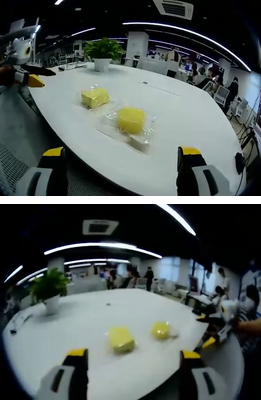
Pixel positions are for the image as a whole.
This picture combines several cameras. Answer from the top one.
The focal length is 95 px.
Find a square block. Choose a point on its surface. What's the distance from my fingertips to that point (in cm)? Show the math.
Where the fingertips would meet: pixel (129, 145), depth ≈ 12.8 cm
Square block: pixel (94, 97), depth ≈ 31.3 cm
Ahead = object depth − fingertip depth = 31.3 − 12.8 = 18.5 cm
Right of the fingertips ≈ -10.5 cm
Down from the fingertips ≈ -8.8 cm
Total distance = √(ahead² + right² + down²) = √(18.5² + (-10.5)² + (-8.8)²) = 23.0 cm
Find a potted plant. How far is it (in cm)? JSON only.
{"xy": [103, 52], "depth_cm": 70.0}
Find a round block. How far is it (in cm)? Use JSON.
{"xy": [131, 118], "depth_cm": 24.1}
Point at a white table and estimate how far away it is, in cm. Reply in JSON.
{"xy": [189, 117], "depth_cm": 32.5}
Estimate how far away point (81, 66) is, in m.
1.031
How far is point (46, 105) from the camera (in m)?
0.308
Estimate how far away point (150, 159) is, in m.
0.181
